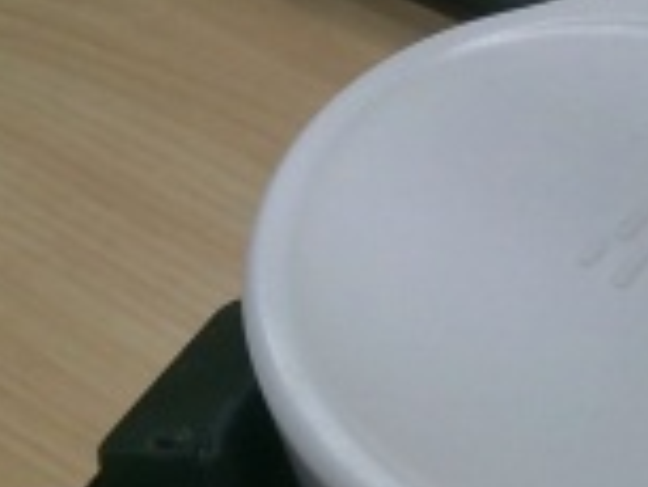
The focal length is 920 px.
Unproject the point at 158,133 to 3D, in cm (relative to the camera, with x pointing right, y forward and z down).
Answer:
(-4.8, 30.0, -3.3)

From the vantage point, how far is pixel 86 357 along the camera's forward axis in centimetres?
24.8

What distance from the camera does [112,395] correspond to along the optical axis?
0.781ft

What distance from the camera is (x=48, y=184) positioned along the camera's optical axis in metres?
0.29

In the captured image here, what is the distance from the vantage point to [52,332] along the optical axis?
0.26 m

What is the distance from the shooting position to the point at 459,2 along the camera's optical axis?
0.30 meters

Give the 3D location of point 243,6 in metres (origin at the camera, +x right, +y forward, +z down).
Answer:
(-0.026, 0.337, -0.082)

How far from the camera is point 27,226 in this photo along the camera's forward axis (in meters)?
0.28

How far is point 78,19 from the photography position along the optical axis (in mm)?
348

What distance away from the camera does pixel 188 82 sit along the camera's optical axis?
1.033ft

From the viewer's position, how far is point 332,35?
0.32 m
